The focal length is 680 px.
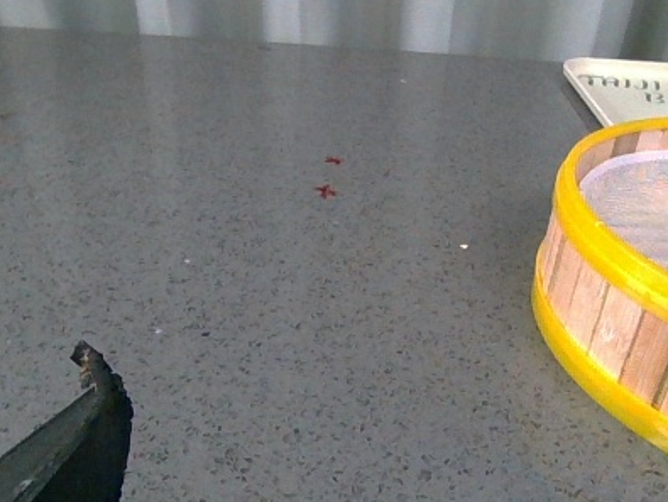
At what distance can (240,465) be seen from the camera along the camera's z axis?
0.23 m

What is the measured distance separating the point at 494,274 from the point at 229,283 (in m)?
0.14

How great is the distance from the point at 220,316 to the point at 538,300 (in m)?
0.15

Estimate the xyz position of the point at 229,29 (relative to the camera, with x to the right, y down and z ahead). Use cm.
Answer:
(-11.2, -23.6, 72.3)

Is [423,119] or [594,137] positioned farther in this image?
[423,119]

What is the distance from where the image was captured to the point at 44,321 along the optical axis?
0.30 meters

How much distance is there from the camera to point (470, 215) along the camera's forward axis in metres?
0.40

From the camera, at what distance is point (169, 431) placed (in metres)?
0.25

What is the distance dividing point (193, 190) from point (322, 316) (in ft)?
0.50

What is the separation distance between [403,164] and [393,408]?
23.9cm

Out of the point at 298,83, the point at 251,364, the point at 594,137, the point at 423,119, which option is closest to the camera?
the point at 251,364

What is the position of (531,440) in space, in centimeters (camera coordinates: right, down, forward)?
(7.4, 7.1, 24.9)

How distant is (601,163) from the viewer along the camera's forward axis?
1.134 ft

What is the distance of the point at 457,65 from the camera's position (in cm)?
69.7

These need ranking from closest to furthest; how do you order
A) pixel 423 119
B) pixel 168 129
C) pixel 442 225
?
1. pixel 442 225
2. pixel 168 129
3. pixel 423 119

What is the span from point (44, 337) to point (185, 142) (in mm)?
224

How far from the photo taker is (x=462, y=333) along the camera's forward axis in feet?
0.99

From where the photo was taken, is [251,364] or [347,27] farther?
[347,27]

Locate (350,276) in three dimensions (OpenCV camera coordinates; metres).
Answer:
(0.009, 0.013, 0.340)

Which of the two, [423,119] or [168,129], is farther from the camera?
[423,119]

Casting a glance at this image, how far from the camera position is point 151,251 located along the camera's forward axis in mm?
354

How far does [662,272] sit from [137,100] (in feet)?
1.46

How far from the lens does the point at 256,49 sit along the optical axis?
712 mm
